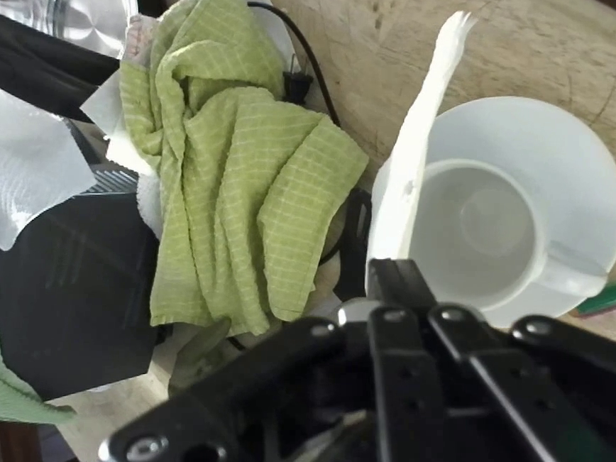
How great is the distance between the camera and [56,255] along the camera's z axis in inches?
17.12

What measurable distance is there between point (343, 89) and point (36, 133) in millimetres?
266

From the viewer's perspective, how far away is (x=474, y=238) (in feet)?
1.301

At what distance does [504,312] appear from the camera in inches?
15.17

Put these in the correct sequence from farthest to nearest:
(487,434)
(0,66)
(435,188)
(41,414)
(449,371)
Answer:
(41,414) > (0,66) > (435,188) > (449,371) > (487,434)

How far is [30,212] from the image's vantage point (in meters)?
0.382

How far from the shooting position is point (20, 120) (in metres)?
0.449

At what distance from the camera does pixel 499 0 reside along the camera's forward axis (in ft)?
1.283

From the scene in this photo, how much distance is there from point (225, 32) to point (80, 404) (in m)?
0.557

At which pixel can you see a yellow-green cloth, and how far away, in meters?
(253, 203), 0.477 meters

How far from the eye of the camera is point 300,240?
0.470 meters

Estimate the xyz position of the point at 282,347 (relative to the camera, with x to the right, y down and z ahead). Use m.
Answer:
(-0.006, 0.025, 0.113)

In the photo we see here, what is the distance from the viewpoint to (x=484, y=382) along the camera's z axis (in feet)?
0.320

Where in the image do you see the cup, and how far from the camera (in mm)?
(473, 239), 397 mm

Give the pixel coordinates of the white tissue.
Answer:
(419, 139)

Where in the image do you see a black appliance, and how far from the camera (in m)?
(75,289), 0.465 m

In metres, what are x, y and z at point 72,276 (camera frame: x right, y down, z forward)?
(-0.209, 0.040, 0.457)

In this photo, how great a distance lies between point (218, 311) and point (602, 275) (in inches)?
14.01

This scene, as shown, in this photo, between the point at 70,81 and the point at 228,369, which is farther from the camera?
the point at 70,81

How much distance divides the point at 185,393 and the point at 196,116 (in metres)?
0.370

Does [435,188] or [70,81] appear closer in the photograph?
[435,188]
